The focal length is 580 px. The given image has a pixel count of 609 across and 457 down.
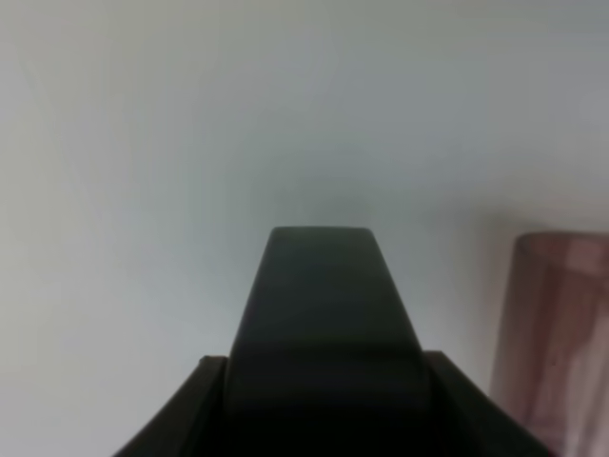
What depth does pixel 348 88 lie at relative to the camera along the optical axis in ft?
0.652

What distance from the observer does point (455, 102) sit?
19.9 cm

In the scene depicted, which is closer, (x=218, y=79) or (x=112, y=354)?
(x=218, y=79)

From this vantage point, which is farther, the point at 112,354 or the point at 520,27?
the point at 112,354

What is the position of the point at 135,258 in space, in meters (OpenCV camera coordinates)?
(-0.061, 0.012, 0.212)

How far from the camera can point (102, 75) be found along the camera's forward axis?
198 millimetres

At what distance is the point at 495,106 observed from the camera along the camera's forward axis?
200 millimetres

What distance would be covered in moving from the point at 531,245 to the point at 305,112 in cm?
9.4

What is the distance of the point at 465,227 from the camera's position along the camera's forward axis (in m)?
0.209

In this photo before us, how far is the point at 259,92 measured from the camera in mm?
199

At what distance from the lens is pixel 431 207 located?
8.18 inches

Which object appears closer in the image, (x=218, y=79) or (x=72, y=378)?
(x=218, y=79)

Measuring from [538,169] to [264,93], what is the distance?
9.9 cm

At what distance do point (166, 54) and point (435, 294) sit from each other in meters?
0.127

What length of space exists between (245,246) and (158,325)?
0.147 ft

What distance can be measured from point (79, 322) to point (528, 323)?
16.6cm

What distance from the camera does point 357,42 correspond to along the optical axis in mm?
195

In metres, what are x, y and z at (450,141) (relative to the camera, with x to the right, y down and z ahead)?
(0.051, -0.029, 0.202)

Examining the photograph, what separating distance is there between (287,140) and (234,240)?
1.62 inches

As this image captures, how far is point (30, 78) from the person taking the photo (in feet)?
0.649

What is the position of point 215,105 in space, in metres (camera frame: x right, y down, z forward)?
(-0.030, -0.041, 0.200)
